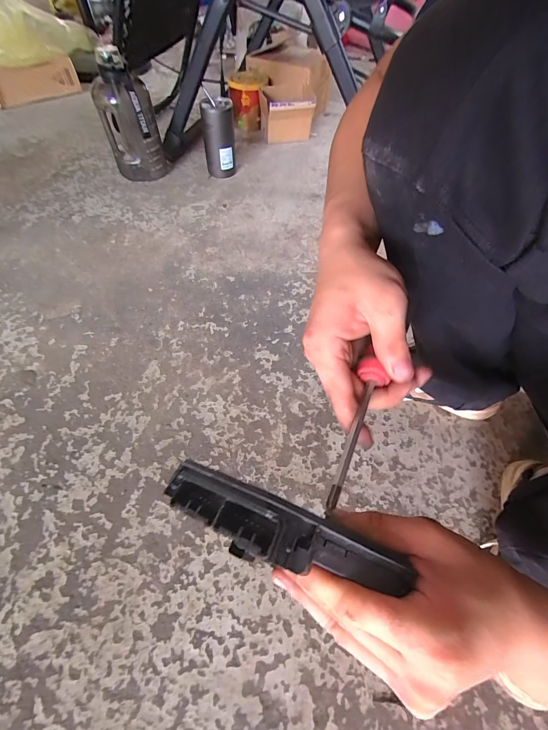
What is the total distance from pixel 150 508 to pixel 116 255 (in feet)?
1.877

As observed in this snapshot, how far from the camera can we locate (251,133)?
3.766 feet

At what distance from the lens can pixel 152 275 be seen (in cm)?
66.7

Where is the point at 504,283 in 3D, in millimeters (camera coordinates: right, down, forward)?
(177, -62, 231)

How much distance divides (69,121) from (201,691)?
150.1cm

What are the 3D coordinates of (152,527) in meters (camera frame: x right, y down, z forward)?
(-0.162, 0.218, 0.402)

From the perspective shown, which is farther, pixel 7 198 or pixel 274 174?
pixel 274 174

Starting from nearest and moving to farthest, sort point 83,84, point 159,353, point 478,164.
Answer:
point 478,164
point 159,353
point 83,84

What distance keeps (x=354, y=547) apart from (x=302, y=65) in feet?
4.887

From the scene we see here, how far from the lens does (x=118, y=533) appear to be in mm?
396

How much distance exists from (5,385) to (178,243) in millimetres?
456

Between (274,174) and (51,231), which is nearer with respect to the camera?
(51,231)

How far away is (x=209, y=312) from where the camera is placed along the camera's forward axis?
0.618m

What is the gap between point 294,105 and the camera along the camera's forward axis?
3.443 feet

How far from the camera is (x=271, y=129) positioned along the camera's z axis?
1.063 meters

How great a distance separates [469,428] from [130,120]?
1050 mm

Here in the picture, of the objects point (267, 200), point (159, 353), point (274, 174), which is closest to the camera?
point (159, 353)

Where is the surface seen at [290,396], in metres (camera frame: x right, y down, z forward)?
(0.029, 0.054, 0.515)

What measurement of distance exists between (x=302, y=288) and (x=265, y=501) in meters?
0.571

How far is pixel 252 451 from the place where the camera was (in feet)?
1.516

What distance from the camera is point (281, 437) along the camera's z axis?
0.477m

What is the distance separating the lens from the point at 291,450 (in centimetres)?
46.6

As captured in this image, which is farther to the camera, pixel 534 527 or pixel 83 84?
pixel 83 84
